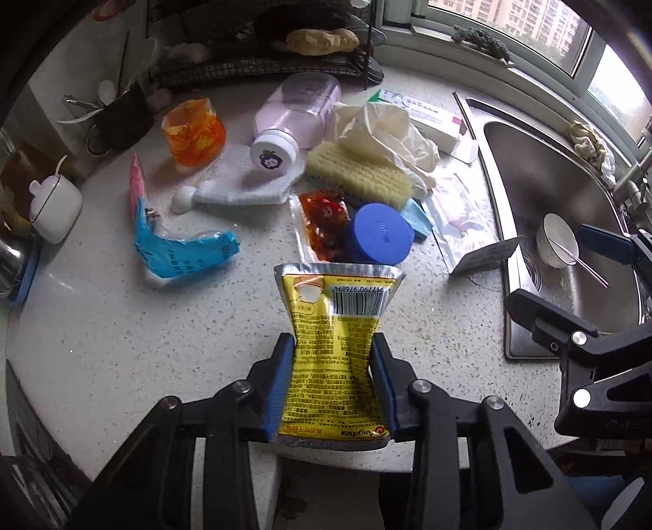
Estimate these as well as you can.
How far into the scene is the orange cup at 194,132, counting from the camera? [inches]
7.0 inches.
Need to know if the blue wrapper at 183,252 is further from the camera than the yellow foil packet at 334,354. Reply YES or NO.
YES.
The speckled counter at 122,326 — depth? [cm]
15.1 centimeters.
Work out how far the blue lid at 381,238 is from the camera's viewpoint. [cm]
15.6 centimeters.
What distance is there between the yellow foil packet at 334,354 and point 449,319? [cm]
9.5 centimeters.
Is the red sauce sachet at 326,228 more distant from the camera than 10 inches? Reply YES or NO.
NO.
